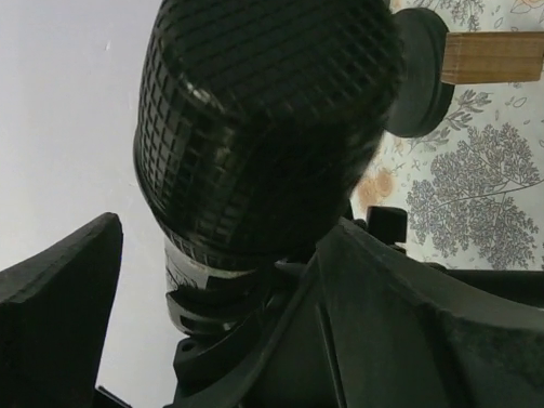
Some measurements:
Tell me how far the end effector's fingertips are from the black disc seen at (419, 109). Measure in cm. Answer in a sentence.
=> I'd put it at 29.4 cm.
